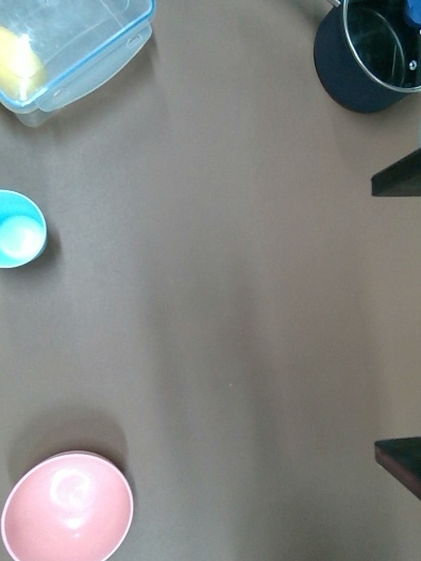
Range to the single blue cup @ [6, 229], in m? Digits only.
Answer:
0.48
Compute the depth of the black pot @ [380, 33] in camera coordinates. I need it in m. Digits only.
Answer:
0.52
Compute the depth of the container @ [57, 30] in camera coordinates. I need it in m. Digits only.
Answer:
0.44
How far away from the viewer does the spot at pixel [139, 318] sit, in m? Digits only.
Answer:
0.52
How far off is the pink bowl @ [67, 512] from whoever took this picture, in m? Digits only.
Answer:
0.48
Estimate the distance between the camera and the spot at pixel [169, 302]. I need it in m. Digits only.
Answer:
0.53
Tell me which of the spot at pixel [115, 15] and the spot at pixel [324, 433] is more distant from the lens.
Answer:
spot at pixel [324, 433]
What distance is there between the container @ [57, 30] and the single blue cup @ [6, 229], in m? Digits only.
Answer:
0.22
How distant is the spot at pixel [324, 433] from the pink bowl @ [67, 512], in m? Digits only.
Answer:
0.35
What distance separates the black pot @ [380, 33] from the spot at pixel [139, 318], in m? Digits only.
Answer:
0.48
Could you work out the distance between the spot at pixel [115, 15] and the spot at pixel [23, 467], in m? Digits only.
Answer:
0.52
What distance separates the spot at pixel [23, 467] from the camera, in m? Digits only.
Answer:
0.49
